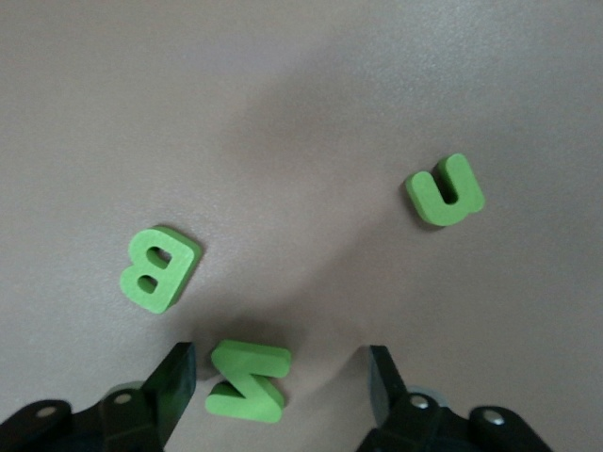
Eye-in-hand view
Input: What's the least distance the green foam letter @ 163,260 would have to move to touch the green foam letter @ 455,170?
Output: 0.083 m
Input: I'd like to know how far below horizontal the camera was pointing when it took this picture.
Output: 84 deg
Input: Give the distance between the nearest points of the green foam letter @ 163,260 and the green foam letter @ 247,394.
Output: 0.025 m
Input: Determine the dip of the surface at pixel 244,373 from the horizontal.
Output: 1 deg
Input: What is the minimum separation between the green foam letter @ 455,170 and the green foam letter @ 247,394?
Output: 0.075 m
